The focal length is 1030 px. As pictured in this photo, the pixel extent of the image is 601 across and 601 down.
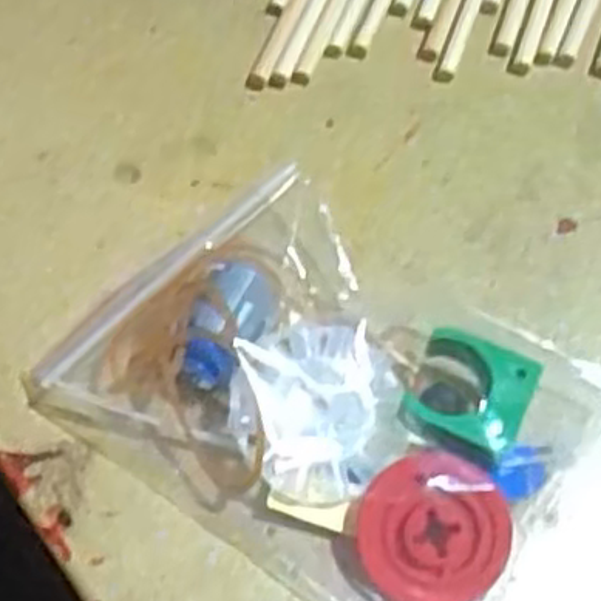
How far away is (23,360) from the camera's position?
24.4cm

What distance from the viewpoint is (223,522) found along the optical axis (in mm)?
234

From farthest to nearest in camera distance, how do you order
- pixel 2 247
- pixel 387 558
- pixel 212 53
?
pixel 212 53, pixel 2 247, pixel 387 558

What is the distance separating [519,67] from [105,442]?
0.15 metres

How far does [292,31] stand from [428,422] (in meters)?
0.12

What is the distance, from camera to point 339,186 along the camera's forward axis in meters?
0.27

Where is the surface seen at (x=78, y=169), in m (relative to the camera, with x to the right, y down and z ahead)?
(-0.060, -0.035, 0.271)

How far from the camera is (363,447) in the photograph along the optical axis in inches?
9.18

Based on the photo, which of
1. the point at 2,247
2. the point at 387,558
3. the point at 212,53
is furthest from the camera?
the point at 212,53

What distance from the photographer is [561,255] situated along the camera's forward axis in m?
0.27

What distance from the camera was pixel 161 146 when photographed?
274 millimetres

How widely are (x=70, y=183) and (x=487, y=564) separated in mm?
141

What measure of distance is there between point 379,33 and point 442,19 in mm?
18

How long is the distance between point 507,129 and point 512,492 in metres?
0.10

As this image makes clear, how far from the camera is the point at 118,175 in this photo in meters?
0.27

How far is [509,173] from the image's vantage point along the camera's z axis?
0.28 metres

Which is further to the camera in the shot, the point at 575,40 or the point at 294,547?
the point at 575,40

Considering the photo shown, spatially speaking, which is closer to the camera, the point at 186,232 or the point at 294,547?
the point at 294,547

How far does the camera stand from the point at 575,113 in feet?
0.93

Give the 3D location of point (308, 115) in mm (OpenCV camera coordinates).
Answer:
(2, -51, 281)

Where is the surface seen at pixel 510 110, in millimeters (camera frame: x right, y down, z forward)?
(57, -52, 286)

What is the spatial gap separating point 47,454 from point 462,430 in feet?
0.31

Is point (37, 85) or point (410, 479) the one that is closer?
point (410, 479)
